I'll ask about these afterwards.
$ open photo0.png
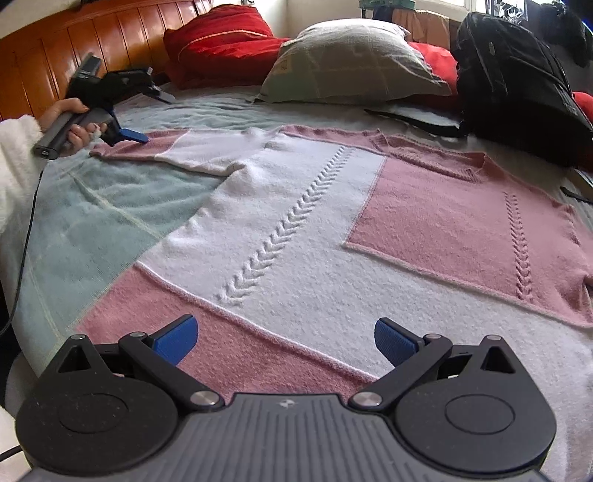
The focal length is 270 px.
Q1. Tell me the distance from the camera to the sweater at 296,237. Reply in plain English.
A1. The distance between the lens and the sweater at 296,237 is 23.6 cm.

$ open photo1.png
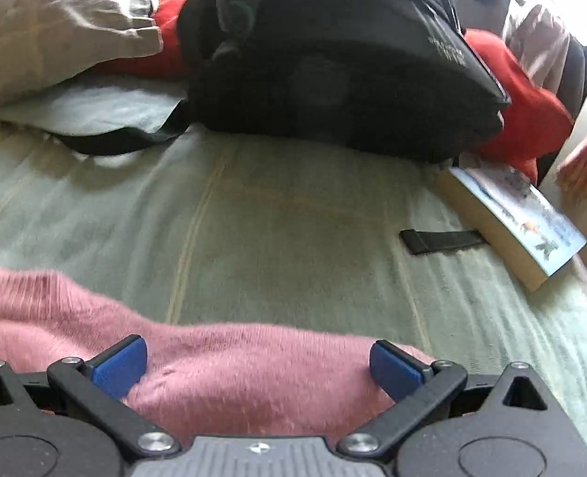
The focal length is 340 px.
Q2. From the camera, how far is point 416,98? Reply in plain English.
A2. In this image, the depth of point 416,98 is roughly 28.2 cm.

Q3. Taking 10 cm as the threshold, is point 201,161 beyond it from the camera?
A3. yep

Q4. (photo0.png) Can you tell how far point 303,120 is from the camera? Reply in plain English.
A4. The camera sees point 303,120 at a depth of 47.6 cm.

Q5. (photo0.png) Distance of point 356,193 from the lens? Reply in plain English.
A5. Relative to the camera, point 356,193 sits at a depth of 27.6 cm.

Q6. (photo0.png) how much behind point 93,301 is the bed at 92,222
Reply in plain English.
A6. The range offset of the bed at 92,222 beyond point 93,301 is 8.1 cm.

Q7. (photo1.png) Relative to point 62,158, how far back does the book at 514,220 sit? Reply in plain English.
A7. The depth gap between point 62,158 and the farther book at 514,220 is 11.5 cm.

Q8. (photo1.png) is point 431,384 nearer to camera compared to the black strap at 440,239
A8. yep

